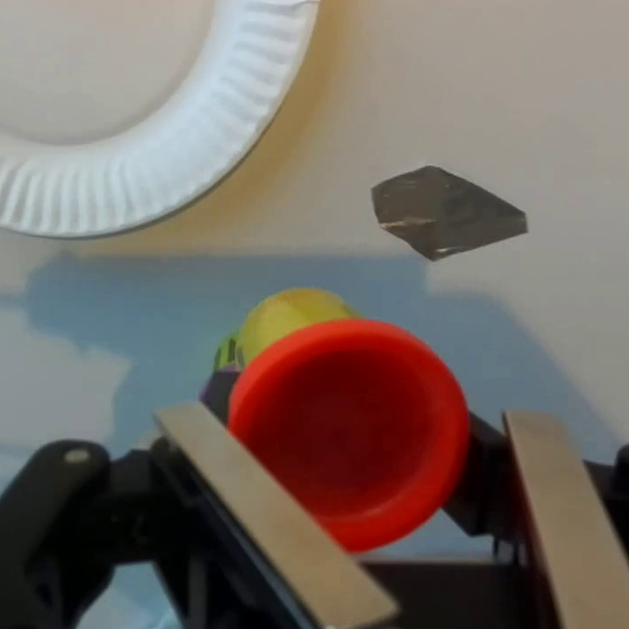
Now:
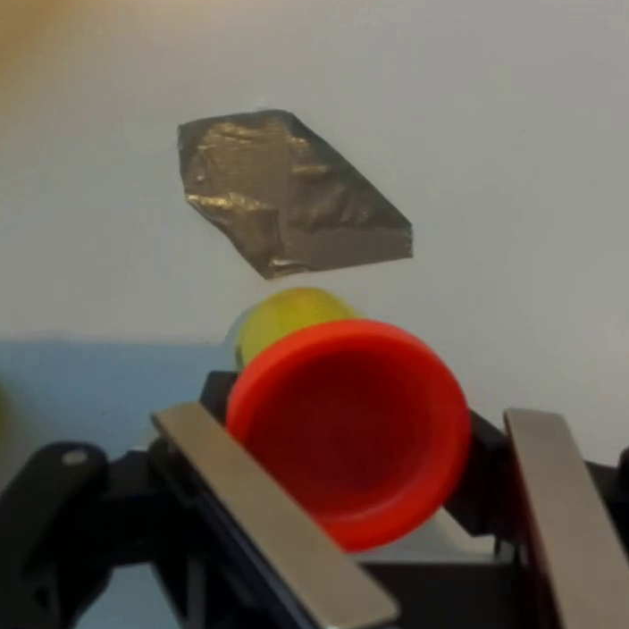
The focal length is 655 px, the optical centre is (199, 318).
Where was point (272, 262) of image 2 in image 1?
[436, 250]
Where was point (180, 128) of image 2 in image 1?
[373, 188]
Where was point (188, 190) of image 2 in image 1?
[380, 221]
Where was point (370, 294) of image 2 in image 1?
[502, 259]
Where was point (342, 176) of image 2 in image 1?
[475, 194]
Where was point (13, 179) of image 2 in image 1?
[281, 232]
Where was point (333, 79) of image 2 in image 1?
[462, 141]
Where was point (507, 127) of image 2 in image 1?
[583, 144]
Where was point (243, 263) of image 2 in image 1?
[418, 254]
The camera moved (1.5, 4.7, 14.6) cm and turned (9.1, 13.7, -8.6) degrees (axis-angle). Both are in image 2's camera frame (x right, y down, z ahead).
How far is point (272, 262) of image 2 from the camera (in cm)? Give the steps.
Same point in image 1: (436, 250)
Lens distortion: small
Without the rotation = (436, 250) rotated by (-9.1, -13.7, 8.6) degrees = (270, 378)
Shift in y = 378 − 262 = 116 px
Pixels from centre = 378 − 318 = 60 px
Depth = (focal length × move down − pixels from centre × move ahead) / shift = (655 × 4.7 − 60 × 14.6) / 116 = (3078.5 − 876) / 116 = 2202.5 / 116 = 19.0 cm
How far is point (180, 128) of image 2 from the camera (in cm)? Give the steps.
Same point in image 1: (373, 188)
Lens distortion: small
Without the rotation = (373, 188) rotated by (-9.1, -13.7, 8.6) degrees = (220, 311)
Shift in y = 311 − 128 = 183 px
Pixels from centre = 311 − 318 = -7 px
Depth = (focal length × move down − pixels from centre × move ahead) / shift = (655 × 4.7 − (-7) × 14.6) / 183 = (3078.5 − (-102.2)) / 183 = 3180.7 / 183 = 17.4 cm
